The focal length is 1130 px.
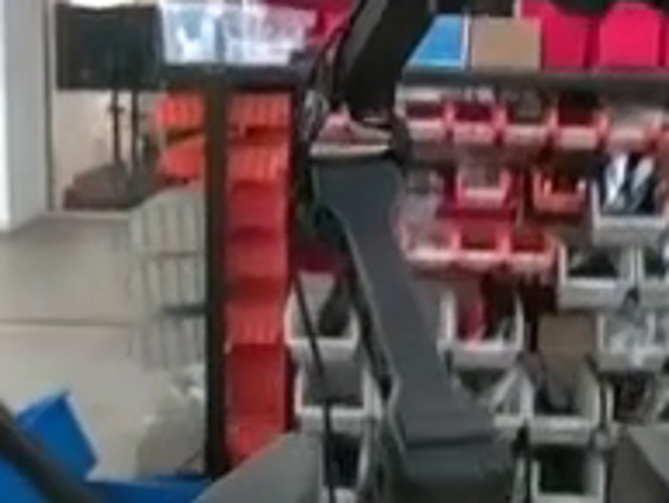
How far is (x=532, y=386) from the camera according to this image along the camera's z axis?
238.0 centimetres

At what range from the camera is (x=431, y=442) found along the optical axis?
686 millimetres

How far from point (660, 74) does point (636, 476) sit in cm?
227.2

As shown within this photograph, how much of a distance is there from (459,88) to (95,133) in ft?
12.209

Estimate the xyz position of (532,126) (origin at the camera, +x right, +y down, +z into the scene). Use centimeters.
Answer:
(40.3, -25.2, 227.3)

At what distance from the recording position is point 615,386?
2375mm

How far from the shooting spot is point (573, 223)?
7.562ft

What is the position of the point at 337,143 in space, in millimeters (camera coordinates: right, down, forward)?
(4, -81, 850)

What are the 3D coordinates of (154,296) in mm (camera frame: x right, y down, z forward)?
(-467, 120, 2930)

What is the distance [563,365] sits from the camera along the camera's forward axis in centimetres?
240.1

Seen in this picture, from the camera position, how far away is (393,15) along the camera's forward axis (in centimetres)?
71.0

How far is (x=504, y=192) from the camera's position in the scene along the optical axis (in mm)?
2307

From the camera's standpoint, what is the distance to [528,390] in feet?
7.763

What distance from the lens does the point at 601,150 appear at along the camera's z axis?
7.478 feet
